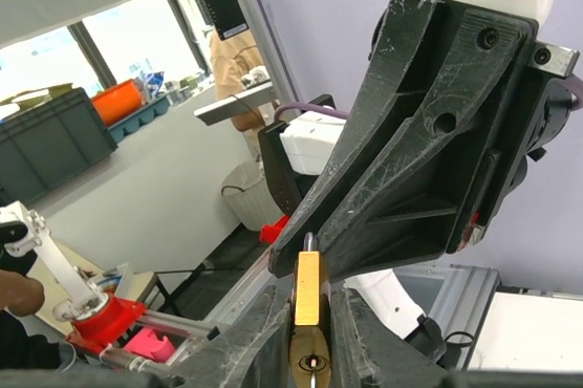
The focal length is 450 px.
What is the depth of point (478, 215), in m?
0.20
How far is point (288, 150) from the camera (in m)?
0.47
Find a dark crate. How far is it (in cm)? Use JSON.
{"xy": [27, 155], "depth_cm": 188.0}
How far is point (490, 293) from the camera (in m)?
0.79
